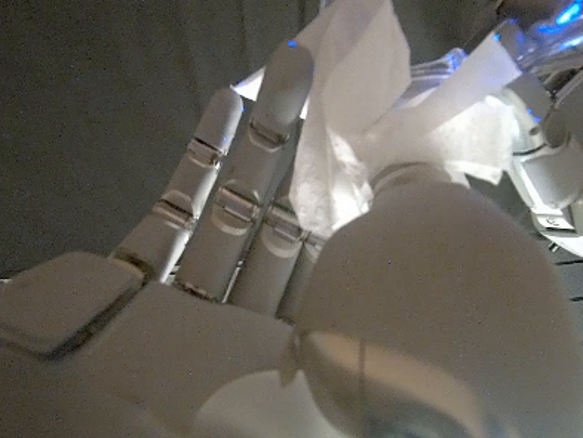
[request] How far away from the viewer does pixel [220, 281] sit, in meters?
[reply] 0.109
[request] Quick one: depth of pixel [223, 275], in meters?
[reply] 0.110
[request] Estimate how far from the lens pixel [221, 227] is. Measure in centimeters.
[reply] 11.2
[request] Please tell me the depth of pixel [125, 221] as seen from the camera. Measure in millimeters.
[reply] 719
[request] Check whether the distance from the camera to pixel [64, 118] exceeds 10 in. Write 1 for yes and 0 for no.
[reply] 1
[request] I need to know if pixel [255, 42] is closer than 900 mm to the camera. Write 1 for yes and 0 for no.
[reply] 1
